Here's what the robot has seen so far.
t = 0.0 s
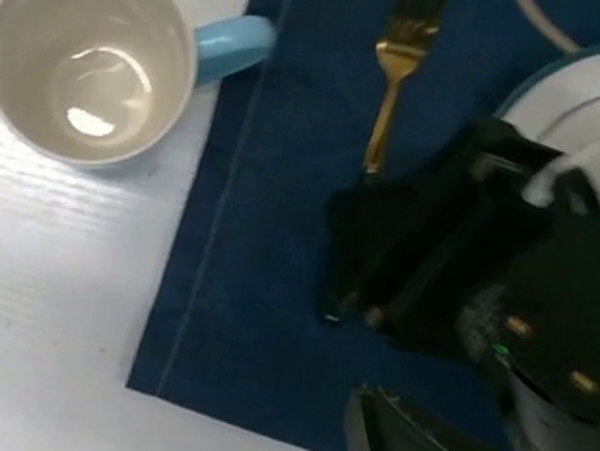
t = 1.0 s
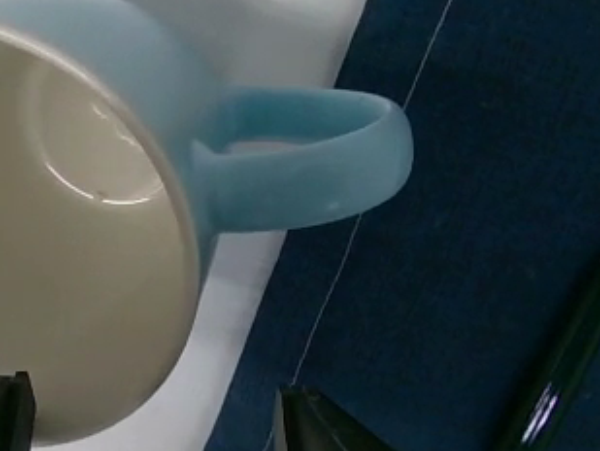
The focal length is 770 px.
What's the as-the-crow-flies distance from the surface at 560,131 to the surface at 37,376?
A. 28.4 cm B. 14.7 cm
B

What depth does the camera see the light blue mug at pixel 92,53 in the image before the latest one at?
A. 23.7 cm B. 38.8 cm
B

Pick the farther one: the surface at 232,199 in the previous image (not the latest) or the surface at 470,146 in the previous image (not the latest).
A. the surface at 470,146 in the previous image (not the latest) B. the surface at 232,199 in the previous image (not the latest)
B

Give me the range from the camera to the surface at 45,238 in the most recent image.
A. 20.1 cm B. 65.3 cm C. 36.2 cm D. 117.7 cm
A

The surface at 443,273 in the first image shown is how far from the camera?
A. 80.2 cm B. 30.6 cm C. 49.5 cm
B

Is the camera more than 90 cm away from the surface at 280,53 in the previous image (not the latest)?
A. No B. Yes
A

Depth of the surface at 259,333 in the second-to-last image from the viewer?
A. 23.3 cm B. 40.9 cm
B

